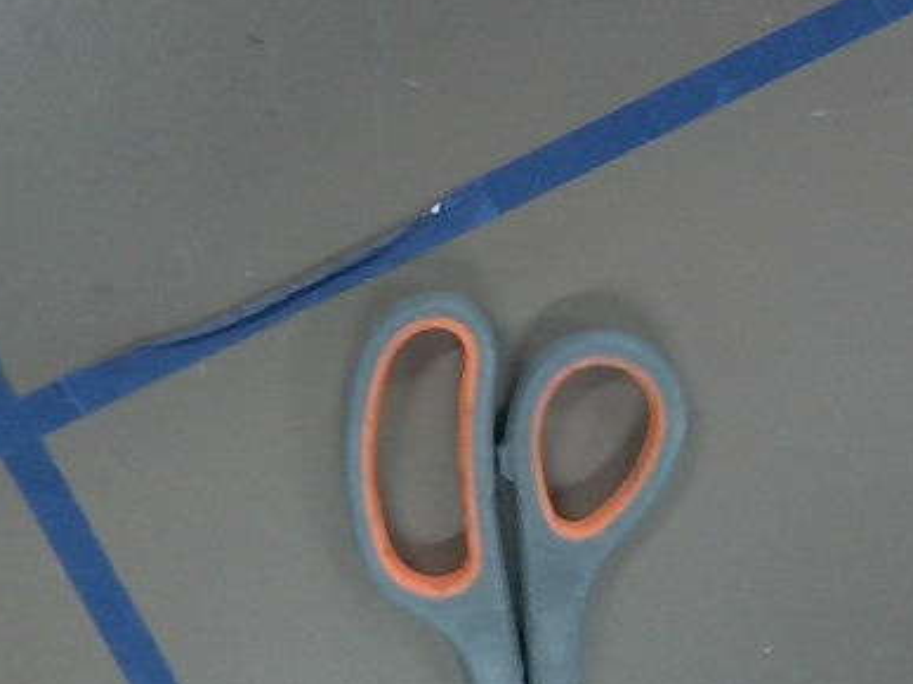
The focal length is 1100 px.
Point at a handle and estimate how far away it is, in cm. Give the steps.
Location: (463, 597)
Endpoints: (352, 521), (496, 509)
Size in pixels = √((496 − 352)² + (521 − 509)²) = 144 px
Real size ≈ 3.2 cm
Depth = focal length × real size / size in pixels = 1100 × 3.2 / 144 = 24.4 cm
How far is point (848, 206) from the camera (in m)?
0.257
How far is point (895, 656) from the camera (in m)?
0.272
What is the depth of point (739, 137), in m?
0.252
